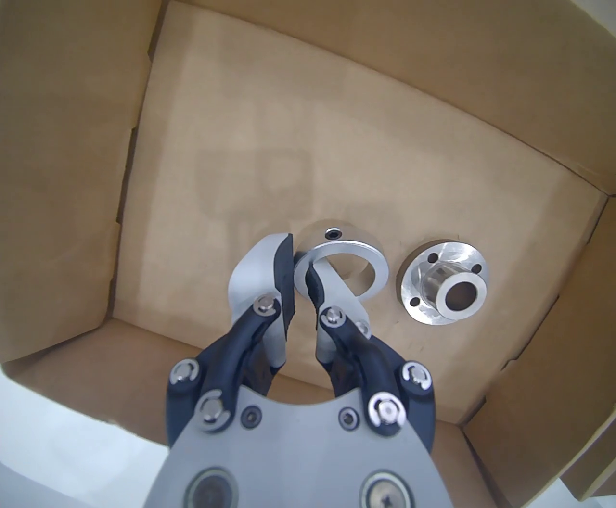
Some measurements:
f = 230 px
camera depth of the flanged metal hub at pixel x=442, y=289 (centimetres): 12.5
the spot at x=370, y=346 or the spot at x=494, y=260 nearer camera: spot at x=370, y=346
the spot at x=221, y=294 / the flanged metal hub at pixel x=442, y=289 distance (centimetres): 13.4
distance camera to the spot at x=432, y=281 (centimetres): 13.1
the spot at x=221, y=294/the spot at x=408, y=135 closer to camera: spot at x=408, y=135
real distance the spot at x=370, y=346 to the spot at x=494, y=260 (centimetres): 12.4
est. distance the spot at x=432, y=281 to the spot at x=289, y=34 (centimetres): 15.5
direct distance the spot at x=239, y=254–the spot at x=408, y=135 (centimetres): 12.1
